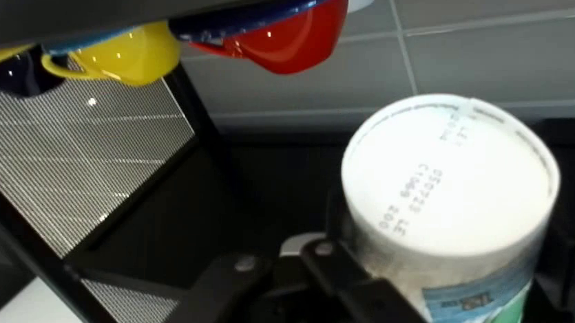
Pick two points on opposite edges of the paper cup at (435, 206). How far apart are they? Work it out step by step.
Actual size ≈ 5.9 cm
Edges: (342, 179), (542, 238)
Size in the image = √((542 − 342)² + (238 − 179)²) = 209 px
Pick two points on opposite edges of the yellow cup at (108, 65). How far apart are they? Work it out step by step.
Actual size ≈ 9.6 cm
Edges: (66, 78), (179, 44)
Size in the image = √((179 − 66)² + (78 − 44)²) = 118 px
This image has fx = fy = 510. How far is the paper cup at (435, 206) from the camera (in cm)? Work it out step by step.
Depth = focal length × actual size / size in the image = 510 × 5.9 / 209 = 14.4 cm
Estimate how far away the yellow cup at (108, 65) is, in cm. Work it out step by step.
Depth = focal length × actual size / size in the image = 510 × 9.6 / 118 = 41.5 cm
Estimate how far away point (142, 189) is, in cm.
70.7
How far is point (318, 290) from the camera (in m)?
0.113
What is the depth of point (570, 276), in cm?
12.9
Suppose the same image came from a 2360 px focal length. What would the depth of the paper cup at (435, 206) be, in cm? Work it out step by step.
Depth = focal length × actual size / size in the image = 2360 × 5.9 / 209 = 66.6 cm
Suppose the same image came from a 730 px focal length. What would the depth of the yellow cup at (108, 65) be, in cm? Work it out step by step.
Depth = focal length × actual size / size in the image = 730 × 9.6 / 118 = 59.4 cm
